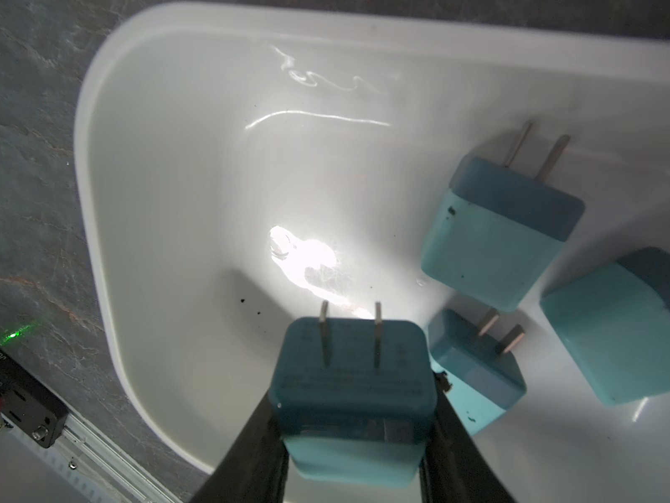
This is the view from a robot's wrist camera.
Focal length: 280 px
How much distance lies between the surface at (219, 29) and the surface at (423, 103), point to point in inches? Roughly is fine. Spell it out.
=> Three inches.
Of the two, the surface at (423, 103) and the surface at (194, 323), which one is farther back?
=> The surface at (194, 323).
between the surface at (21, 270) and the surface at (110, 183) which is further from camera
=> The surface at (21, 270).
